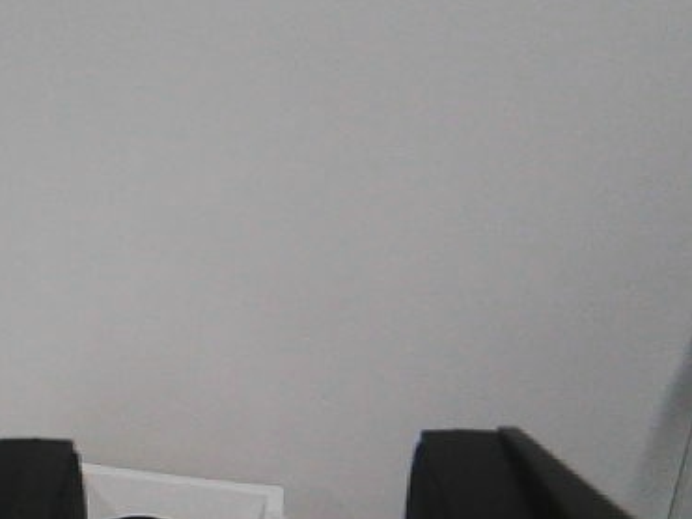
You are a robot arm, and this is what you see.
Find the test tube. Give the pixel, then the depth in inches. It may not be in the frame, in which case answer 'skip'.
skip

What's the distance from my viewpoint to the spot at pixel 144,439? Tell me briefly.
Approximately 27.8 inches.

